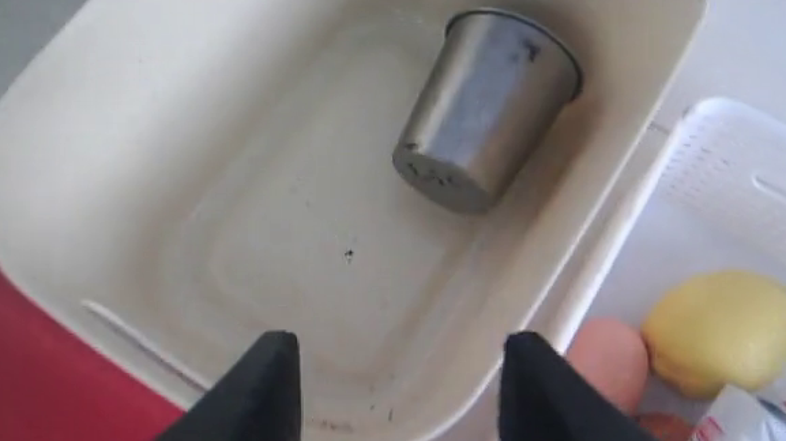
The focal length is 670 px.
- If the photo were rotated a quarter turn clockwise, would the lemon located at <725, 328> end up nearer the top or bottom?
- bottom
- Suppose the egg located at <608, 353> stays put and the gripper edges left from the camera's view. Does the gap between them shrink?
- no
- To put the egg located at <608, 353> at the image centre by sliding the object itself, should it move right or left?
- left
